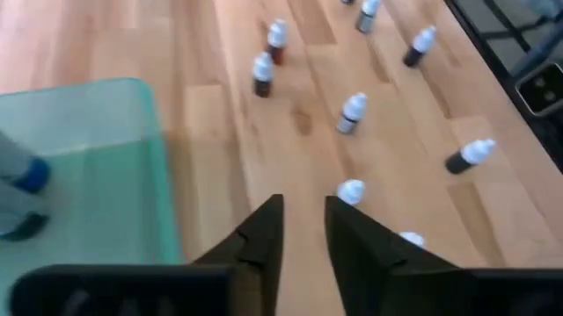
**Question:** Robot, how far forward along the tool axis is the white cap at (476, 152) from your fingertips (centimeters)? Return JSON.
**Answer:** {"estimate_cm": 13.4}

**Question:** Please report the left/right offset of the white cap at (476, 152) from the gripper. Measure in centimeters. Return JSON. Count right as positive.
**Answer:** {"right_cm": 15.5}

